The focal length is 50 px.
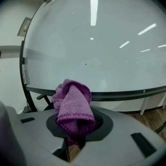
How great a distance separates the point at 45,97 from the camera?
616mm

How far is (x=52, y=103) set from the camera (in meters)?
0.657

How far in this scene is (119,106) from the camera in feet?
2.417

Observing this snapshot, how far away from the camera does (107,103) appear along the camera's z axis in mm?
750
